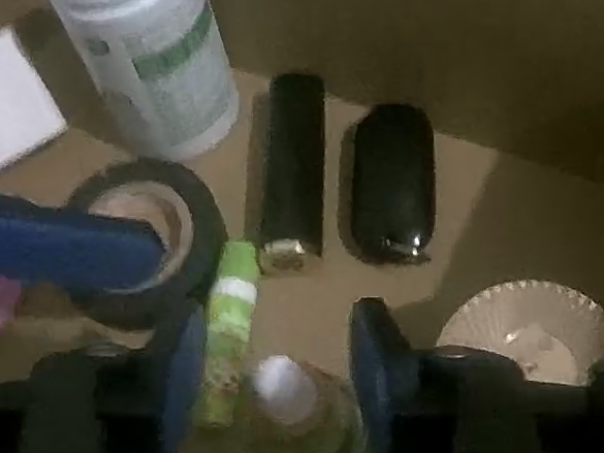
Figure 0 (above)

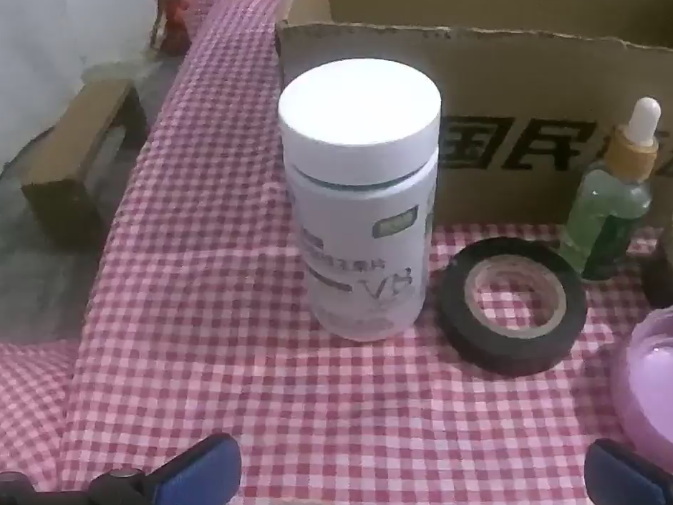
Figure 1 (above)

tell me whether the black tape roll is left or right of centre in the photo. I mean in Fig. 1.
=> right
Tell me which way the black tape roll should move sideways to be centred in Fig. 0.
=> right
